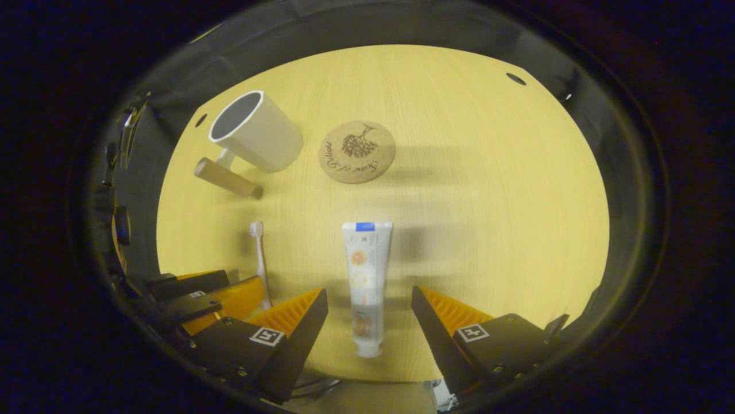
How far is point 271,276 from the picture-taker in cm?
19.4

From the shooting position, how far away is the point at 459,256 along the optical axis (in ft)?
0.563

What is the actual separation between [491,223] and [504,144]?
13.3 cm

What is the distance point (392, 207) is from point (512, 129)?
0.242 m

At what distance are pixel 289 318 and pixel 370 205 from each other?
14.5 centimetres

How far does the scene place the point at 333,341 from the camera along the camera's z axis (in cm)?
16.7

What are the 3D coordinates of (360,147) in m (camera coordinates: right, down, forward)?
(-0.009, -0.086, 0.207)

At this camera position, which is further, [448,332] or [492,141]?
[492,141]

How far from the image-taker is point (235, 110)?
145 mm

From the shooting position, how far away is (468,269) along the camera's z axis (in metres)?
0.167

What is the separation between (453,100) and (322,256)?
30.8 cm

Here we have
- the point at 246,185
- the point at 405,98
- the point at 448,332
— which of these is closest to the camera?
the point at 448,332

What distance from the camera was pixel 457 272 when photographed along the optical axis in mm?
168

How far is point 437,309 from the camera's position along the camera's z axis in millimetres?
104

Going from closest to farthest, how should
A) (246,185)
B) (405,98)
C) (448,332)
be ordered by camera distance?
(448,332) → (246,185) → (405,98)

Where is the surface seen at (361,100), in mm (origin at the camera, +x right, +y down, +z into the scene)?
(-10, -190, 231)

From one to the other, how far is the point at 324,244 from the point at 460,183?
0.170 metres

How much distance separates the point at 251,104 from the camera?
0.152 m

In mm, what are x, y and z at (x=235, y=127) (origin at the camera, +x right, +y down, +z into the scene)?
(-164, -117, 160)

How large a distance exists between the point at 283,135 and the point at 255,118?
5.4 cm

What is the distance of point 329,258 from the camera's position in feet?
0.622

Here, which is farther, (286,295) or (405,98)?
(405,98)
